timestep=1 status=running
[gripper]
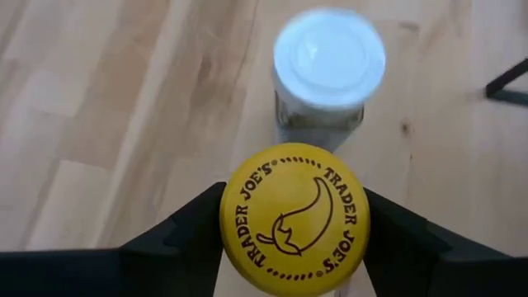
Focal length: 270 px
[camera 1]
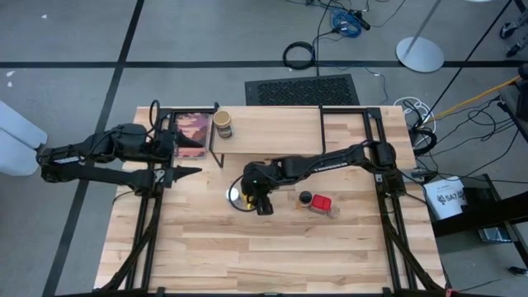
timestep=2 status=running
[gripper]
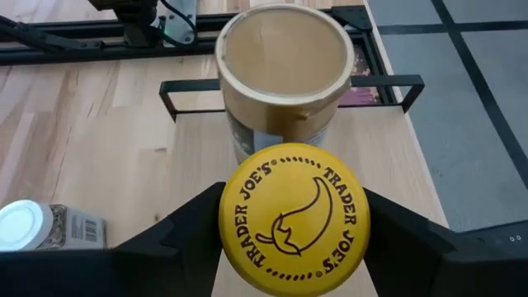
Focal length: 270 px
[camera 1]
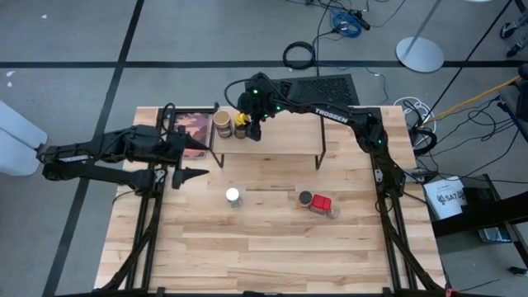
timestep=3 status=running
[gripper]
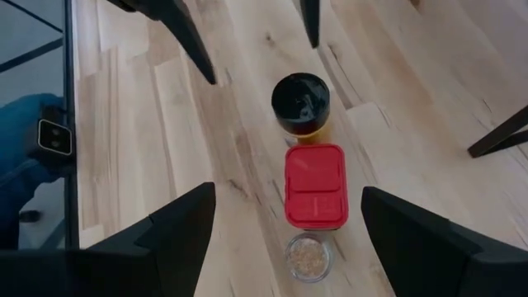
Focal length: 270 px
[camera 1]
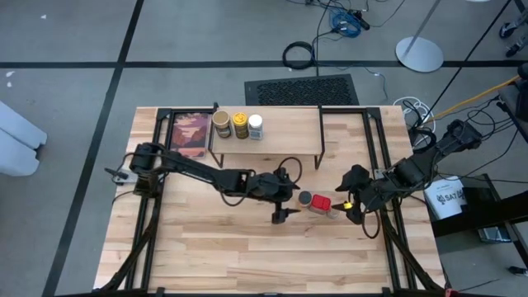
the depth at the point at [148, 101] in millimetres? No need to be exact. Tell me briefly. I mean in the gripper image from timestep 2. 412 mm from the camera.
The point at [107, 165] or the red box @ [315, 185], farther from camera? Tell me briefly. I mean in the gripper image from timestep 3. The point at [107, 165] is the more distant one.
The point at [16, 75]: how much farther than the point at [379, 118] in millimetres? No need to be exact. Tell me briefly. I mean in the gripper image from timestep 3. About 1343 mm further away.
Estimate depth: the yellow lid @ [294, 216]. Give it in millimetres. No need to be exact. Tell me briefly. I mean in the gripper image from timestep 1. 80 mm or so.
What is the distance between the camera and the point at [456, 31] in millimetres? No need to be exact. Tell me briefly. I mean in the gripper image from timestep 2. The point at [456, 31] sits about 1496 mm away.
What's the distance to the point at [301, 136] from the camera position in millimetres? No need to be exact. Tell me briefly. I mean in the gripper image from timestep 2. 120 mm.
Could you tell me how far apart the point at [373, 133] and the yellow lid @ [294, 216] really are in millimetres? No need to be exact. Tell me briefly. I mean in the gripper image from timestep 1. About 154 mm.
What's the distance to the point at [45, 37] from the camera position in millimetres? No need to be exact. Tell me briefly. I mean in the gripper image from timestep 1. About 238 mm.
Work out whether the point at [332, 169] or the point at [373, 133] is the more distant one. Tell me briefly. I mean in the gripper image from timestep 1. The point at [373, 133] is further away.
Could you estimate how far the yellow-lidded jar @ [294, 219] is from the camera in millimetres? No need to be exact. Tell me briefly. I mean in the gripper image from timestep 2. Looks like 80 mm.
